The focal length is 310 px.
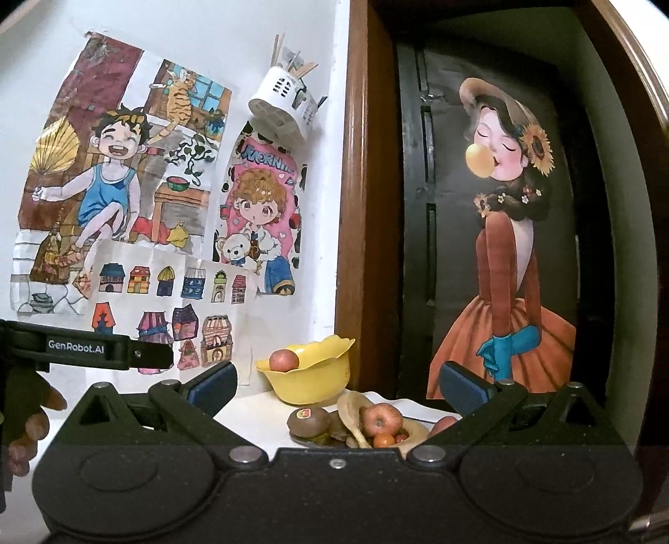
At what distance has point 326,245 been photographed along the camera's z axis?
855mm

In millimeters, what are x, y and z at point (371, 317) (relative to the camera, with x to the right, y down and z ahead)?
(89, 77, 829)

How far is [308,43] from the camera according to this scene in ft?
2.559

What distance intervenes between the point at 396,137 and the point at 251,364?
85.3cm

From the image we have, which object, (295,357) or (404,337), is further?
(404,337)

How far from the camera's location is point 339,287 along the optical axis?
819 millimetres

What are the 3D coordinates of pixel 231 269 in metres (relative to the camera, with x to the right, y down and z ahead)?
(-0.222, -0.041, 0.626)

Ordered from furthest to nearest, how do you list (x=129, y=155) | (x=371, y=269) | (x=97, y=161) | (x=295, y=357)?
(x=371, y=269) → (x=295, y=357) → (x=129, y=155) → (x=97, y=161)

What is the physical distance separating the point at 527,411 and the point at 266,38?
3.137 feet

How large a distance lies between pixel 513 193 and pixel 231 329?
1.004 metres

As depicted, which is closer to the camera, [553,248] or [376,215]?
[376,215]

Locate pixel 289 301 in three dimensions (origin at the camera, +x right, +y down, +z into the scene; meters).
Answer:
(-0.120, 0.030, 0.777)

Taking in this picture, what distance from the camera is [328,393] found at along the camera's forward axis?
60.2cm

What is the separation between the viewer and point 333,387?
0.606 metres

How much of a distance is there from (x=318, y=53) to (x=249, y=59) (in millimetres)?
336

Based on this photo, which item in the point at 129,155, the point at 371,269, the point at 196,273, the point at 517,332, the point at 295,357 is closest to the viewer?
the point at 129,155

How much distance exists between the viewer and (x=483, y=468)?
47 millimetres

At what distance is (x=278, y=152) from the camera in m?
0.720

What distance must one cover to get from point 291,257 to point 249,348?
0.829 feet

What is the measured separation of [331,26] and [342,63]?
22.5cm

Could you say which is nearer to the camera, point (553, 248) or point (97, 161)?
point (97, 161)

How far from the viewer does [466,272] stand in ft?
3.121

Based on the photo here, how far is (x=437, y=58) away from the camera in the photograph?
999 millimetres
